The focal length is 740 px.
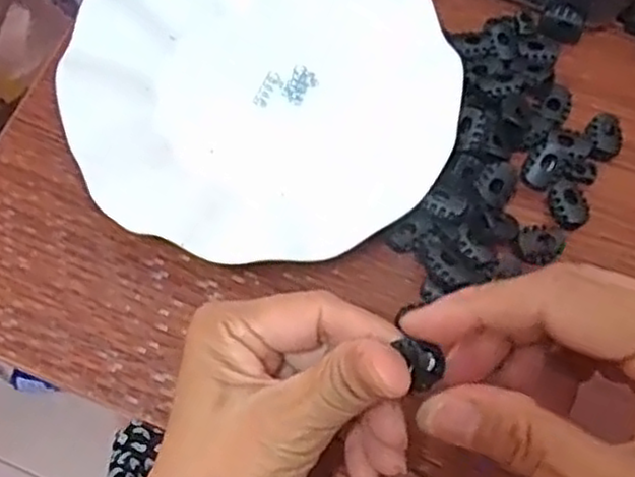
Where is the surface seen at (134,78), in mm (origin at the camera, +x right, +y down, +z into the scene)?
(-90, -78, 357)

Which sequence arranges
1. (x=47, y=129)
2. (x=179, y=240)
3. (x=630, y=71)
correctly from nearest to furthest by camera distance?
(x=179, y=240)
(x=47, y=129)
(x=630, y=71)

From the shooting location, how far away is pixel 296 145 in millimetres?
360

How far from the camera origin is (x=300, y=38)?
1.243 feet

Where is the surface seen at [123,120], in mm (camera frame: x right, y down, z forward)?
(-93, -56, 346)

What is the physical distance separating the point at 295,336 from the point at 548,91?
0.669 ft

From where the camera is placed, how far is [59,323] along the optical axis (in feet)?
1.047

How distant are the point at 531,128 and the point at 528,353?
0.150 m

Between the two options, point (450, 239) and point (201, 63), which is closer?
point (450, 239)

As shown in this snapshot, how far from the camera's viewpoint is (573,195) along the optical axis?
35.8 centimetres

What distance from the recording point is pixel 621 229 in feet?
1.194

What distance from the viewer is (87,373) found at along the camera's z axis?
31.0cm

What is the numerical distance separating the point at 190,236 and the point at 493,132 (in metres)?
0.151

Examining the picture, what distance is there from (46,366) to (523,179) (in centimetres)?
23.8

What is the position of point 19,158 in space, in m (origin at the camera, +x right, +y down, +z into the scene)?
(-0.143, -0.038, 0.343)

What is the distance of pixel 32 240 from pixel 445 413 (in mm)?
208

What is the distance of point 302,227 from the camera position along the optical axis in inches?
13.21

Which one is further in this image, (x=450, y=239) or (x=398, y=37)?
(x=398, y=37)

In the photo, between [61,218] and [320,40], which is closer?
[61,218]

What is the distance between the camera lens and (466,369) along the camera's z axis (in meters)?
0.245

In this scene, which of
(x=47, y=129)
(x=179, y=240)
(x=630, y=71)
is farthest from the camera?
(x=630, y=71)

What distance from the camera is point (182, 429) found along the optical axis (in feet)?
0.817
